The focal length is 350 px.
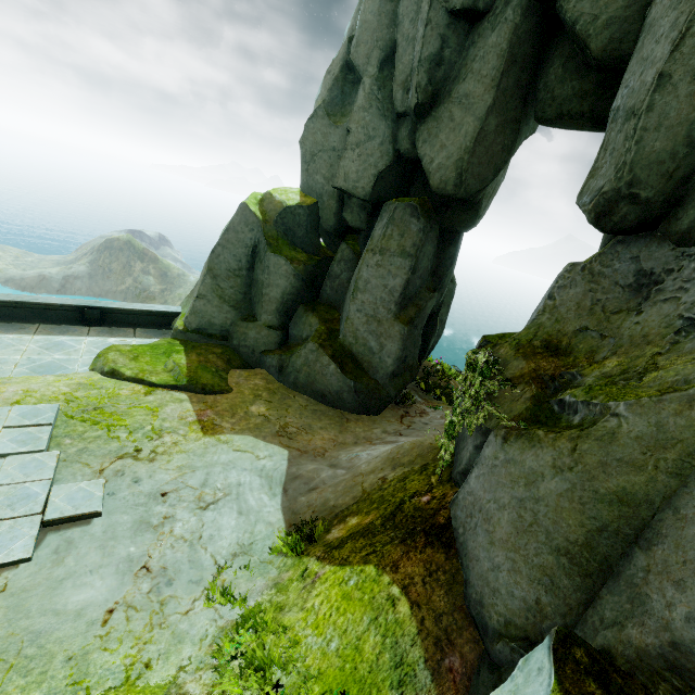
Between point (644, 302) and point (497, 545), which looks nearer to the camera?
point (497, 545)

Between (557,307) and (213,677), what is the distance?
23.9 ft

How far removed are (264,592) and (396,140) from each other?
11.9 metres

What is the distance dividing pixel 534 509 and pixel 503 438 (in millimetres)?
929

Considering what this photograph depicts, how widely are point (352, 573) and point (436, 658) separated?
1.40 metres

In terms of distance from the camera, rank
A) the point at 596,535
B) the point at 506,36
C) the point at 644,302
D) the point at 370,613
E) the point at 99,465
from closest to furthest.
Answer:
1. the point at 596,535
2. the point at 370,613
3. the point at 644,302
4. the point at 99,465
5. the point at 506,36

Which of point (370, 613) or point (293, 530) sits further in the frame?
point (293, 530)

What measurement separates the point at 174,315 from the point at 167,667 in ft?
42.2

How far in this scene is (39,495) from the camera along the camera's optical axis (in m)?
6.07

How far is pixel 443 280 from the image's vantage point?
11.9 metres

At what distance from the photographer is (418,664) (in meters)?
3.71

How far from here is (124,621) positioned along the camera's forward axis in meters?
4.86

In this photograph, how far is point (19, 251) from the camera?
48000 mm

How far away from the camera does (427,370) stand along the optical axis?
15328 mm

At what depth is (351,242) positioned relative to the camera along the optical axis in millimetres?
13180

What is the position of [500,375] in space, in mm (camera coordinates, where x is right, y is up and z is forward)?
(2447, -444, 5574)

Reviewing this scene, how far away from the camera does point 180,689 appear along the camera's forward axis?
420cm

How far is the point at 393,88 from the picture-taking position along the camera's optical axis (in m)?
10.1

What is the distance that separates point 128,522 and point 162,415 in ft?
10.5

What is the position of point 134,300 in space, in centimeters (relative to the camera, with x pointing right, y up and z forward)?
(-2679, 593, 4362)

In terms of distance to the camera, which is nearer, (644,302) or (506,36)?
(644,302)

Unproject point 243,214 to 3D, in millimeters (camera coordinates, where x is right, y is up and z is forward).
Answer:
(-3721, 4773, 12469)

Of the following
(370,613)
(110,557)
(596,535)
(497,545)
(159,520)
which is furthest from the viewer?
(159,520)
